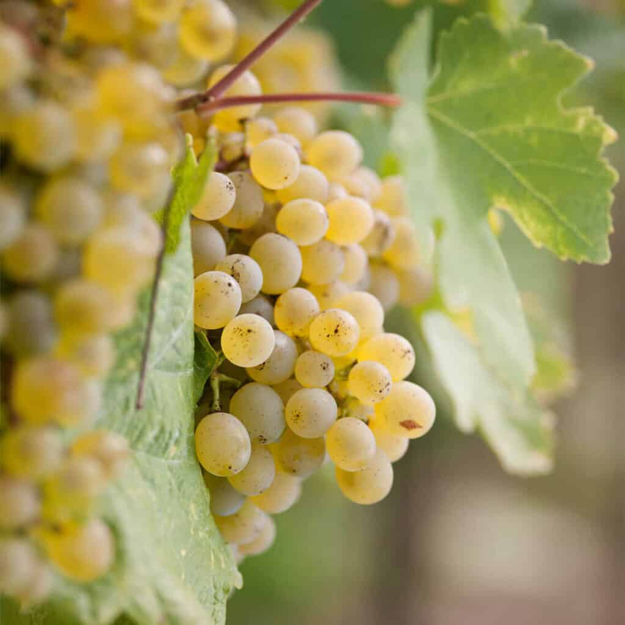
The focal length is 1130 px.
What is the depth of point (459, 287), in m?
0.35
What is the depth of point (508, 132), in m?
0.34
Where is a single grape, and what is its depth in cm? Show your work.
Pixel: (259, 412)
Edges: (243, 386), (276, 440)
Span in pixels = √((276 − 243)² + (440 − 386)²) = 63 px
Physical span ≈ 1.6 cm
Distance from the camera = focal length × physical span ÷ span in pixels = 1130 × 1.6 ÷ 63 = 28.7 cm
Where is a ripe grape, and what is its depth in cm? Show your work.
Pixel: (223, 444)
Edges: (213, 412), (231, 474)
Span in pixels = √((231 − 213)² + (474 − 412)²) = 65 px
Physical span ≈ 1.5 cm
Distance from the camera = focal length × physical span ÷ span in pixels = 1130 × 1.5 ÷ 65 = 26.1 cm
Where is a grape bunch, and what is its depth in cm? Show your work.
Pixel: (302, 317)
Edges: (271, 542), (294, 107)
Span in pixels = √((294 − 271)² + (542 − 107)²) = 436 px
Physical span ≈ 11.2 cm
Distance from the camera = focal length × physical span ÷ span in pixels = 1130 × 11.2 ÷ 436 = 29.0 cm
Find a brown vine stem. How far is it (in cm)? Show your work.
Pixel: (301, 97)
Edges: (198, 108), (398, 97)
Span in pixels = √((398 − 198)² + (108 − 97)²) = 200 px
Physical span ≈ 5.2 cm
Distance from the camera = focal length × physical span ÷ span in pixels = 1130 × 5.2 ÷ 200 = 29.4 cm
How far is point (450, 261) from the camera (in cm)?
34.2
